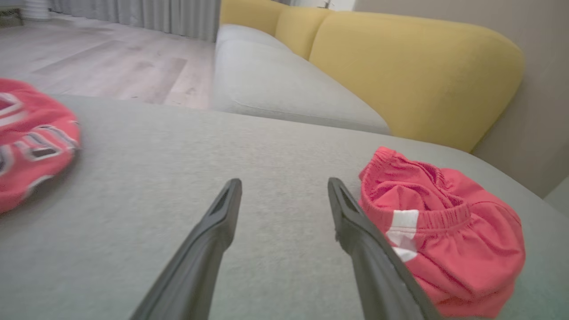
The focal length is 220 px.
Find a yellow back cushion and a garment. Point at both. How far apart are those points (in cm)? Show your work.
Yellow back cushion: pixel (433, 70), depth ~ 64.1 cm
Garment: pixel (449, 227), depth ~ 16.9 cm
Gap in the image plane ~ 47.2 cm
Depth gap = 64.1 - 16.9 = 47.2 cm
Total distance = sqrt(gap in the image plane**2 + depth gap**2) = sqrt(47.2**2 + 47.2**2) = 66.8 cm
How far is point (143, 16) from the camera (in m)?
2.795
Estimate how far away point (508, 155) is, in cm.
68.4
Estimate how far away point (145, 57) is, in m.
1.797
